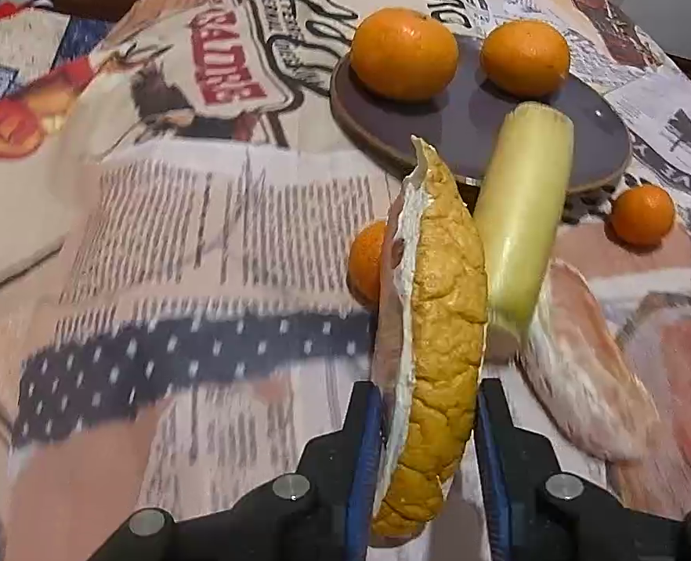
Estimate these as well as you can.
Q: what's the real distance the pomelo wedge located at 434,349 to the point at 83,271
Answer in a sentence.
A: In the real scene, the pomelo wedge located at 434,349 and the point at 83,271 are separated by 16.2 centimetres, point to point.
Q: what's the real distance the point at 591,295 to the peeled pomelo segment located at 587,372
Answer in a sentence.
A: In the real scene, the point at 591,295 and the peeled pomelo segment located at 587,372 are separated by 5.2 centimetres, point to point.
Q: what's the real distance the bench located at 117,255 to the point at 208,5
Answer in a sentence.
A: In the real scene, the bench located at 117,255 and the point at 208,5 are separated by 35.4 centimetres, point to point.
